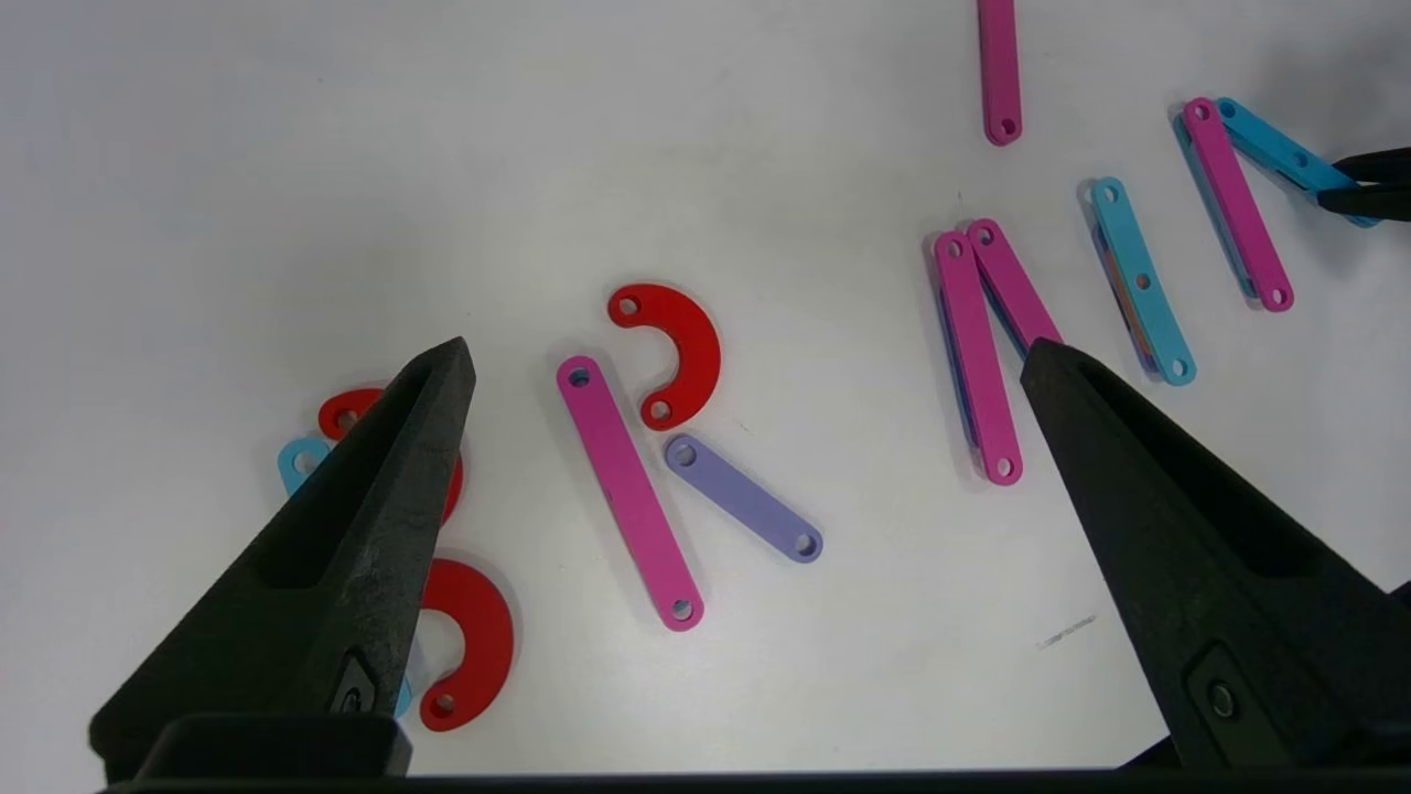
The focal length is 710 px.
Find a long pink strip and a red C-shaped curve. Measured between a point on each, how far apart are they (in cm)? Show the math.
Long pink strip: at (957, 271), depth ≈ 35.9 cm
Red C-shaped curve: at (463, 593), depth ≈ 30.2 cm
Difference in the image plane ≈ 27.3 cm
Depth difference = 35.9 − 30.2 = 5.7 cm
Straight-line distance = √(difference in the image plane² + depth difference²) = √(27.3² + 5.7²) = 27.9 cm
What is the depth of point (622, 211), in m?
0.338
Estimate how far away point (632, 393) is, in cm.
33.0
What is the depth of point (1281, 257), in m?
0.413
